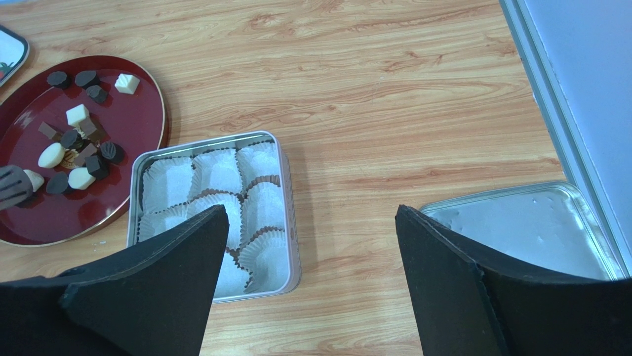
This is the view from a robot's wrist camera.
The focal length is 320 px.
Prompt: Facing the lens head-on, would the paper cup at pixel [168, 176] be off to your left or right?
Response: right

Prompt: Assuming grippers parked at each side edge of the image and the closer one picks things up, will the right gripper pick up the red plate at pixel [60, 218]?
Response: no

